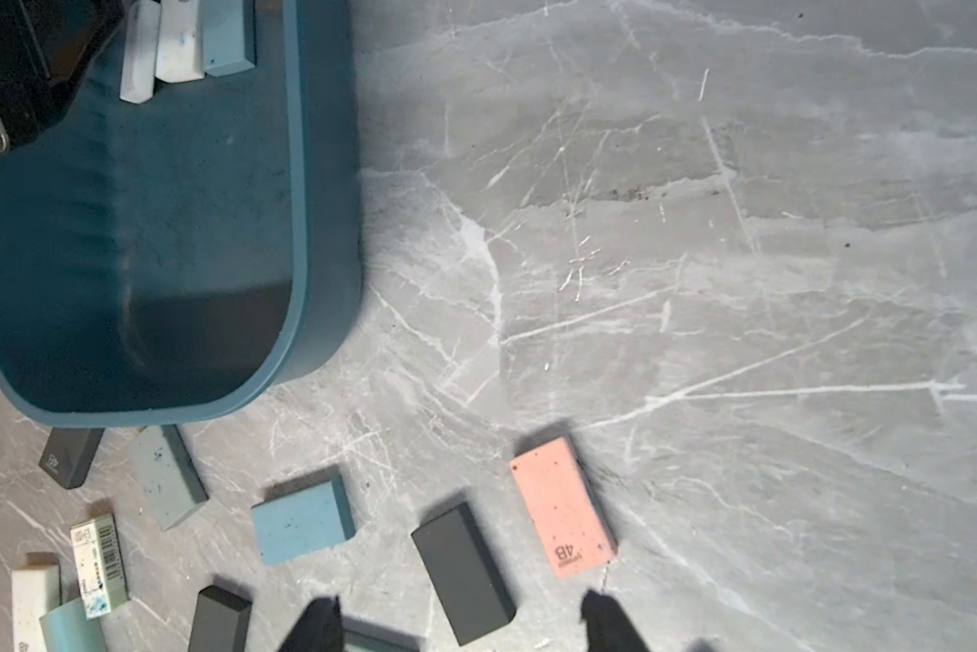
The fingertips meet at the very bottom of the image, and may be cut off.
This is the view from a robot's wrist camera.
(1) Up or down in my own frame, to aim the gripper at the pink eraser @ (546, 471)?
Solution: It's down in the gripper's frame.
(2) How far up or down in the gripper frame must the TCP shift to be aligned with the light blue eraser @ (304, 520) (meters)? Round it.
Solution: Move 0.12 meters down.
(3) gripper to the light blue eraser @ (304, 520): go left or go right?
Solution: Going by the photo, left.
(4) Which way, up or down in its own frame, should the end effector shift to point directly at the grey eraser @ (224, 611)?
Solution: Move down.
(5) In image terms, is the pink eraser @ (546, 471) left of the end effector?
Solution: no
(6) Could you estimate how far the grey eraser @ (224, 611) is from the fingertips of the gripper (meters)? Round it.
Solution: Around 0.23 meters to the grey eraser @ (224, 611).
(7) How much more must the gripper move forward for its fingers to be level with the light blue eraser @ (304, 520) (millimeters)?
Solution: It's 133 millimeters.
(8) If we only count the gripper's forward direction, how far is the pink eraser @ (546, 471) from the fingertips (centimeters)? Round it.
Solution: About 12 centimeters along the axis.
